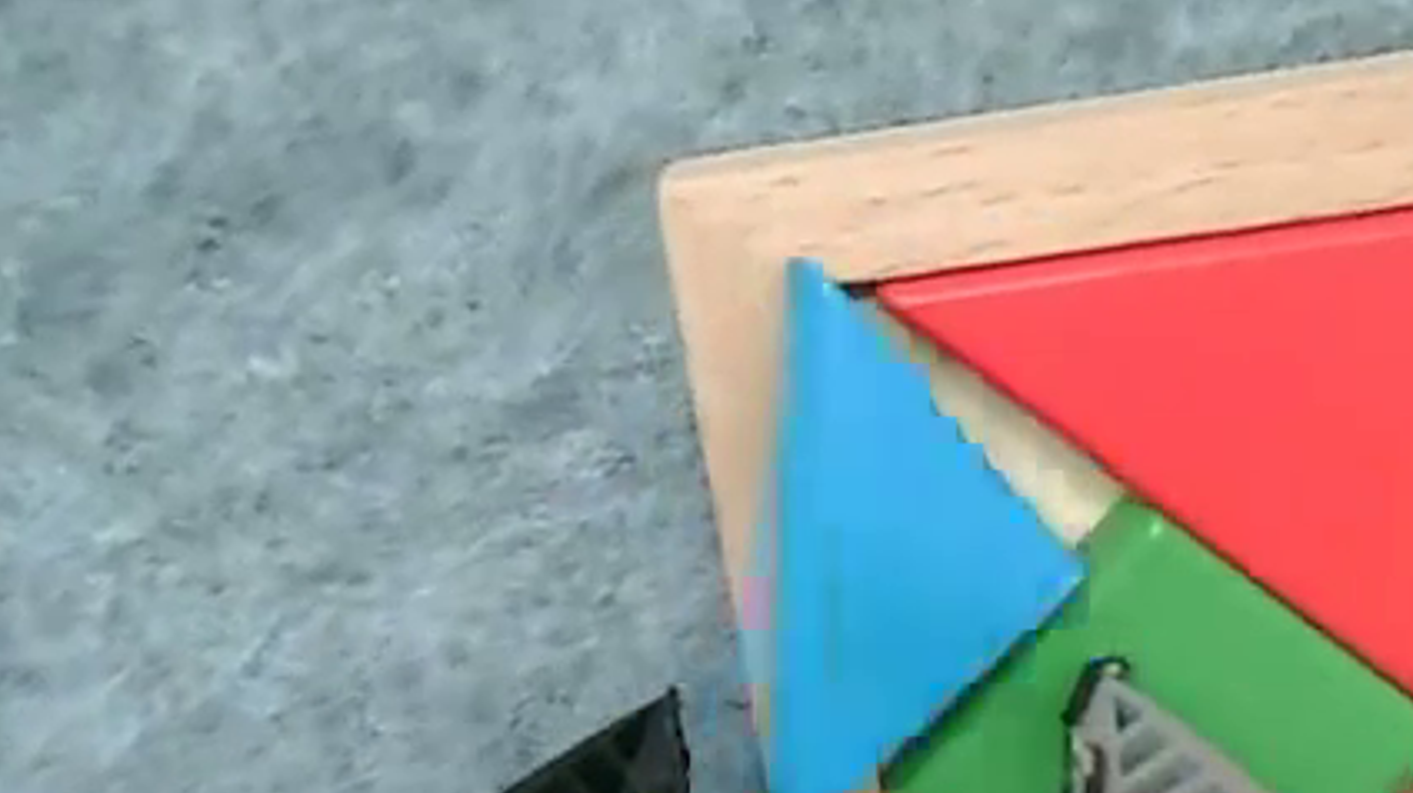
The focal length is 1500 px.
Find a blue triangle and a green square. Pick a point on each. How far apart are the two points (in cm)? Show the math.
Blue triangle: pixel (914, 564), depth: about 11.8 cm
Green square: pixel (1284, 704), depth: about 12.8 cm
Difference in the image plane: about 3.4 cm
Depth difference = 12.8 - 11.8 = 1.0 cm
Total distance = sqrt(difference in the image plane^2 + depth difference^2) = sqrt(3.4^2 + 1.0^2) = 3.5 cm
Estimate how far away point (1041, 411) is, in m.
0.118
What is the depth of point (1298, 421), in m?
0.118
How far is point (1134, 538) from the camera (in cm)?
12.3
